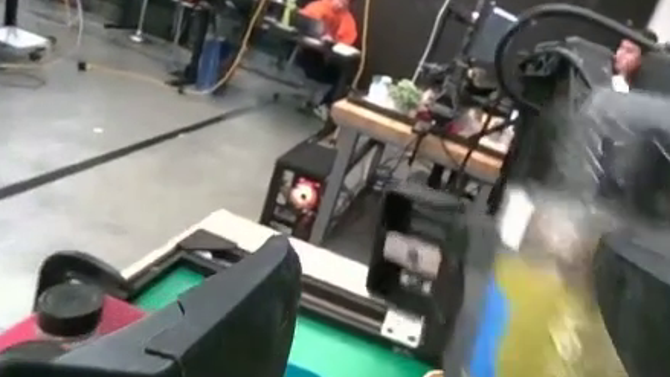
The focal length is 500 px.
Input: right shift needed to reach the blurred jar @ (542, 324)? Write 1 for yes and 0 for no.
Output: 1
